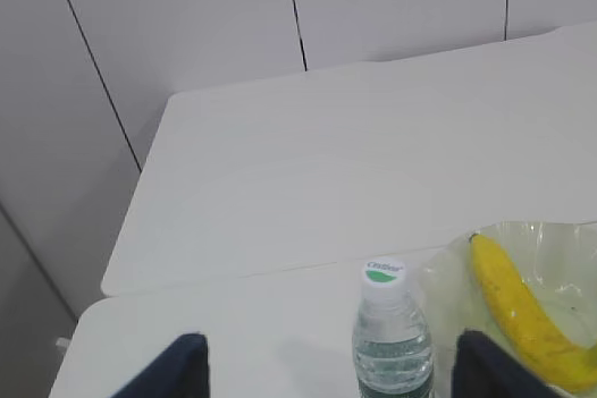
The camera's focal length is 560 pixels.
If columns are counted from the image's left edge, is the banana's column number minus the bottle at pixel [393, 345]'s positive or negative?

positive

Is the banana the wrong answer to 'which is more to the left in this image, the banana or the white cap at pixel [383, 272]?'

yes

